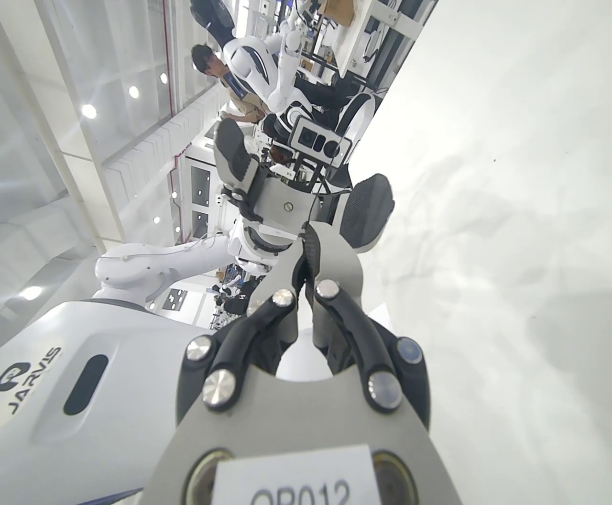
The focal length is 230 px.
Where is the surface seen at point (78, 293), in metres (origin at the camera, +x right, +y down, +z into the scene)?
(-4.113, 0.934, 3.707)

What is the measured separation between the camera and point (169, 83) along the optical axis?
169.79 inches

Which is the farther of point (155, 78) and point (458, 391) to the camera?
point (155, 78)

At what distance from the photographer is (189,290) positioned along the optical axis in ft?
15.609

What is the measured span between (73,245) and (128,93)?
281.8cm

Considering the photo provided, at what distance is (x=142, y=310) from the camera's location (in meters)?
0.422

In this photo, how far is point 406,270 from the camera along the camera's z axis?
27.7 cm

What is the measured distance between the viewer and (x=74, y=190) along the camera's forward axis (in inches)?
129.01

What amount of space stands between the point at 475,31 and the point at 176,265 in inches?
25.34

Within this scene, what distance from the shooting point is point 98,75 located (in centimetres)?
310.7

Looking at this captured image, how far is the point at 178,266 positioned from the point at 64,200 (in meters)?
4.701

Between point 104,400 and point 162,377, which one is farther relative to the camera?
point 162,377

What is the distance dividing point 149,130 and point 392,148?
18.000 feet

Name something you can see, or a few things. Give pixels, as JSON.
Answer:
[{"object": "zip tie", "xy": [318, 192]}]

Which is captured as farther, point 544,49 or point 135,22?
point 135,22

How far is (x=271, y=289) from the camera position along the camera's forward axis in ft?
0.303

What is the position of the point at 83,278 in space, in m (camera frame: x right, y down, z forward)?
(-4.110, 0.680, 3.804)

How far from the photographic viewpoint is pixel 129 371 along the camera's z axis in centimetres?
31.8
